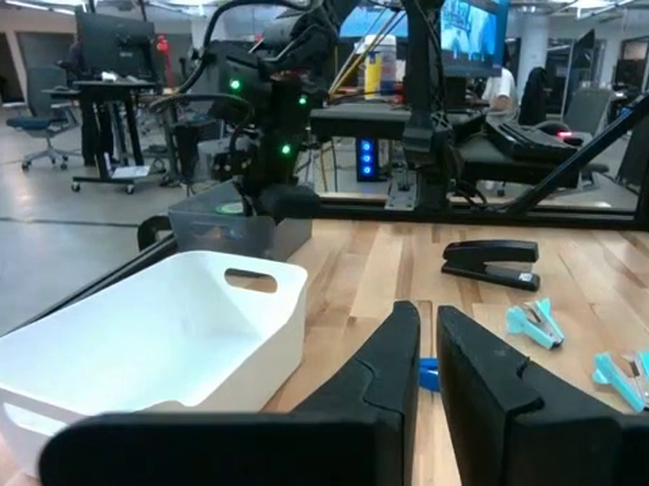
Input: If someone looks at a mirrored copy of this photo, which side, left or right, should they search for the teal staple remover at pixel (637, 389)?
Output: Left.
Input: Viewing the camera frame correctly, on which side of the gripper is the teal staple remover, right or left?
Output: Right.
